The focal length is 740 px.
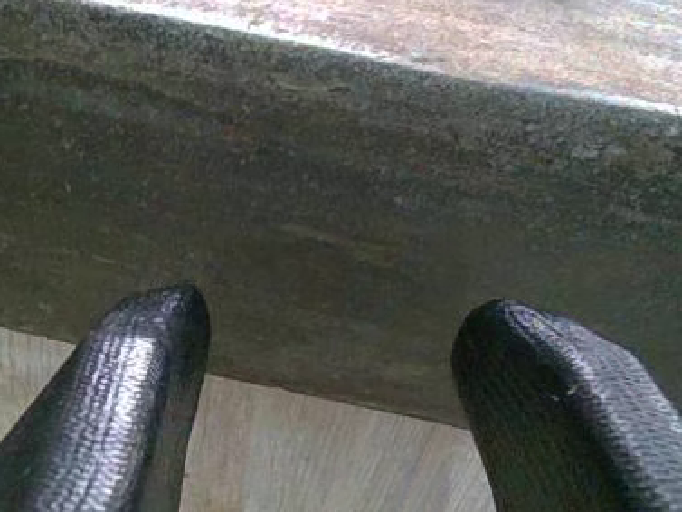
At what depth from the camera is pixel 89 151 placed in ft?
0.380

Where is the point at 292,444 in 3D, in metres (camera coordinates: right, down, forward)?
(-0.013, 0.050, 0.196)

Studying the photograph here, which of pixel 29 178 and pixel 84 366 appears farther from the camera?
pixel 29 178

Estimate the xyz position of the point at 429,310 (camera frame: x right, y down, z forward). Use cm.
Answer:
(1.5, 1.0, 13.0)

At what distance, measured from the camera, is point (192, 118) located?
0.363 ft

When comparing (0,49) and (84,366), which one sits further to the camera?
(0,49)

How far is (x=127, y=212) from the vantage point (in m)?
0.123

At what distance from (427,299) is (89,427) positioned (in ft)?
0.250

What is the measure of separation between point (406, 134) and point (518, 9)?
41 millimetres

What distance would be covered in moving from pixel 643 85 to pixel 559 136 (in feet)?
0.056

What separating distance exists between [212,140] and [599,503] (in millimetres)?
75

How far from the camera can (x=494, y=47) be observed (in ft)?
0.376

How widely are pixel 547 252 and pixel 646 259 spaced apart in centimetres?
1.5

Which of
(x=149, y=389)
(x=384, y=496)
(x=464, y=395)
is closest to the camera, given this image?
(x=149, y=389)

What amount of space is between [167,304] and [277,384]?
0.059m

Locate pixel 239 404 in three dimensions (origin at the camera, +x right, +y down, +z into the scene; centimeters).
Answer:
(-2.6, 3.8, 18.6)

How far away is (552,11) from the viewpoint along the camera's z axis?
135 mm

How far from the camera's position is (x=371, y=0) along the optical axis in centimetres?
12.2

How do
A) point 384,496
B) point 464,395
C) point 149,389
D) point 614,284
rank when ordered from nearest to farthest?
point 149,389, point 464,395, point 614,284, point 384,496

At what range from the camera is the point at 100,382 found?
6.8 centimetres

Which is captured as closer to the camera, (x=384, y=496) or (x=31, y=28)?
(x=31, y=28)

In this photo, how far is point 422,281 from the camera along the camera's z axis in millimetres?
126

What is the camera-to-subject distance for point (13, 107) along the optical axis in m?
0.112
